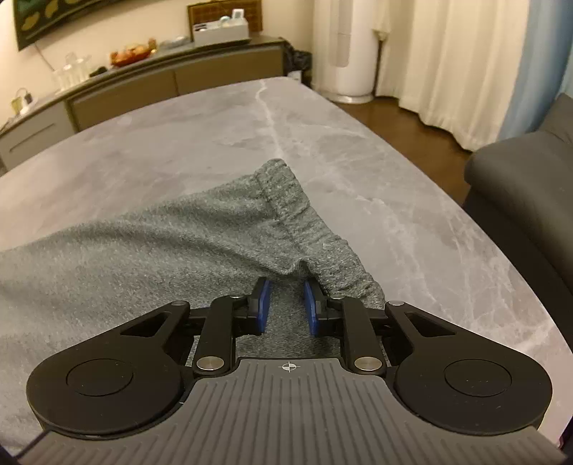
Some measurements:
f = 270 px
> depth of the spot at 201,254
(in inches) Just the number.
6.5
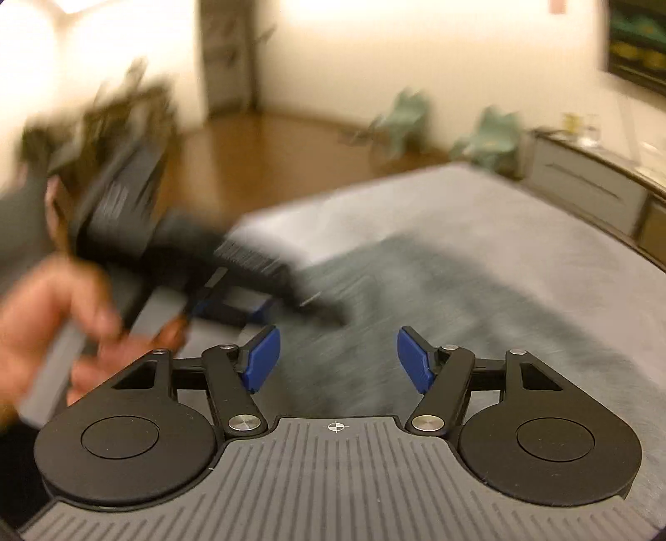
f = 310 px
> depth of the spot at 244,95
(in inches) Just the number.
167.6
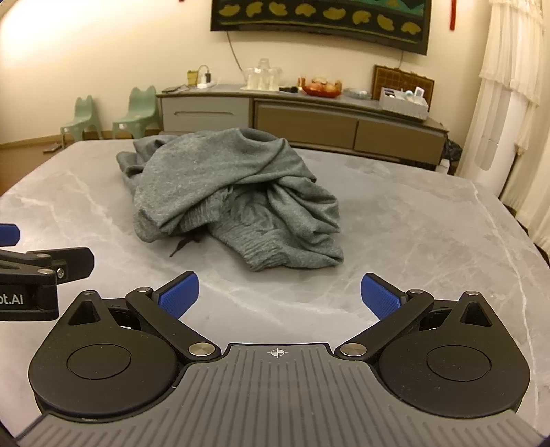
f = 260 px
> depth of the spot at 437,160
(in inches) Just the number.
53.4
